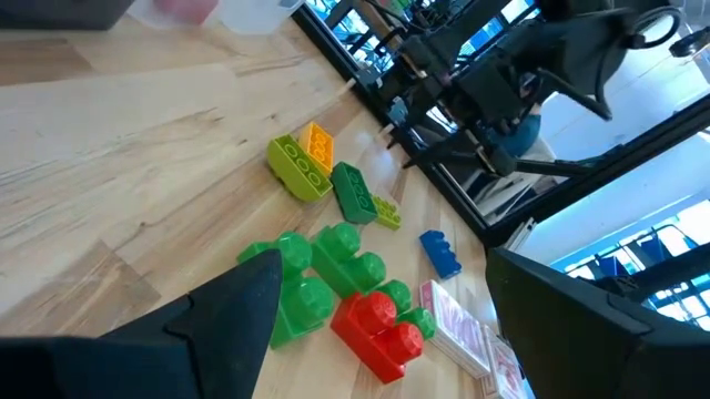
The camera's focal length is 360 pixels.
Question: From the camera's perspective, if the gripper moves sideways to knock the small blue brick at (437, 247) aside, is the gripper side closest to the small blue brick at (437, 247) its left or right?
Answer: right

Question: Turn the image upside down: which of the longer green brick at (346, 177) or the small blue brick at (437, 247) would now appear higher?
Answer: the small blue brick

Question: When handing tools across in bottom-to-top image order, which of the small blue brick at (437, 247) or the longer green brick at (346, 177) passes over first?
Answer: the small blue brick

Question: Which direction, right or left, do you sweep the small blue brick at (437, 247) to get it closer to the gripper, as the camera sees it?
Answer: left

